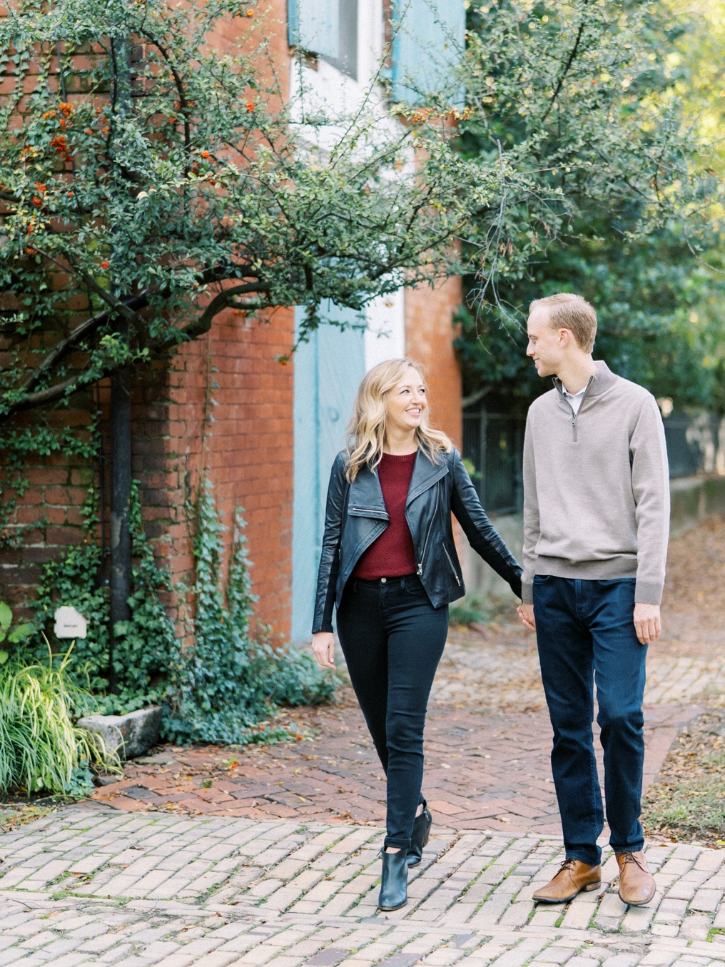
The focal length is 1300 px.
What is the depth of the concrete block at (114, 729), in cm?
595.3
